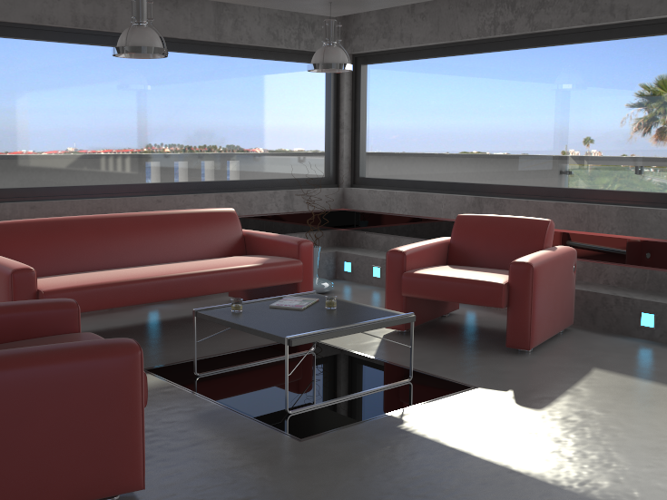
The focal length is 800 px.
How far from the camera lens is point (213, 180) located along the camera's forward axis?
26.8 ft

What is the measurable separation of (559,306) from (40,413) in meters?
4.20

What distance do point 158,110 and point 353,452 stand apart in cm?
475

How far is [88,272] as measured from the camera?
19.6 feet

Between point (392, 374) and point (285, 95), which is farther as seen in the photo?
point (285, 95)

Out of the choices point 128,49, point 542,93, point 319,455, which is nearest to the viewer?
point 319,455

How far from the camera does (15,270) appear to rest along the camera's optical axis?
511cm

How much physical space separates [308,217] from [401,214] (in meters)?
1.04

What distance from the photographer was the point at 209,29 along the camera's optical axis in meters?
7.76

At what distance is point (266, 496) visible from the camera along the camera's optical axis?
11.1 ft

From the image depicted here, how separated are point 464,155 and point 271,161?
2.04 meters

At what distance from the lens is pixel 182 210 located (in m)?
6.94

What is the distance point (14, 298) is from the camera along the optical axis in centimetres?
511

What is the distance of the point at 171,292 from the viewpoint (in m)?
5.82

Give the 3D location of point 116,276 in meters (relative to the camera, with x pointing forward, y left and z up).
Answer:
(5.69, 1.55, -0.19)

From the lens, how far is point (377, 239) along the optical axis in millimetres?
8854

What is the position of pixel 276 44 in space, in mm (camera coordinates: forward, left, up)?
(8326, 595, 2141)

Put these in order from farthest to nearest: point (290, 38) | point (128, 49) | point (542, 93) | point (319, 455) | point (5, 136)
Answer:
point (290, 38), point (542, 93), point (5, 136), point (128, 49), point (319, 455)

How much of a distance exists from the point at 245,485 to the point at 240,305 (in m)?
1.69

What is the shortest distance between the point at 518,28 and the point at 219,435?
4904 mm

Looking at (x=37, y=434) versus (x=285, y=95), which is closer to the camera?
(x=37, y=434)

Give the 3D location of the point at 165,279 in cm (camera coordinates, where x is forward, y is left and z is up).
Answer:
(578, 122, -22)

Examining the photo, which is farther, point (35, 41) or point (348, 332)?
point (35, 41)
